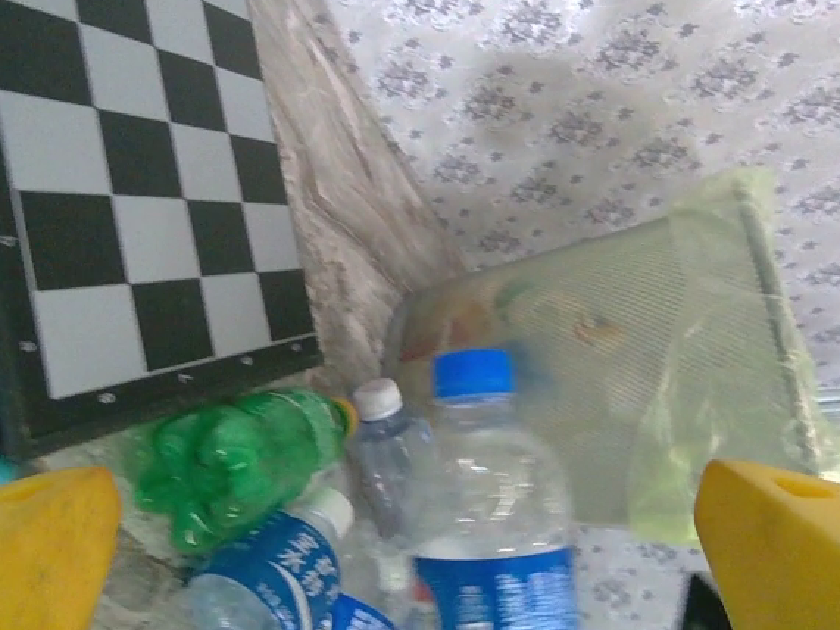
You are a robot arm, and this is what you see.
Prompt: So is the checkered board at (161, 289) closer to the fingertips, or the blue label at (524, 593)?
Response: the blue label

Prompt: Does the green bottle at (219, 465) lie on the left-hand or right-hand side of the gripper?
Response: Easy: left.

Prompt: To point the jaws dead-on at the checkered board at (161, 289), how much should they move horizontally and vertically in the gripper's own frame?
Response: Move 11.0 centimeters left and 4.5 centimeters down.

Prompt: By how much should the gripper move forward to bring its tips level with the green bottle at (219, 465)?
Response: About 11.4 centimeters.

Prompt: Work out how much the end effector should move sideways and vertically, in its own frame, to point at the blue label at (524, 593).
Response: It's 3.9 centimeters right and 9.7 centimeters down.

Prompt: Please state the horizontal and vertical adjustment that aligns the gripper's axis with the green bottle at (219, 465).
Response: Go 7.6 centimeters left and 10.3 centimeters down.

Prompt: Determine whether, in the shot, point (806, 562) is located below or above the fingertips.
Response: Point (806, 562) appears below the fingertips in the shot.

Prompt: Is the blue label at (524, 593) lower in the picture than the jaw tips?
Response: Yes.

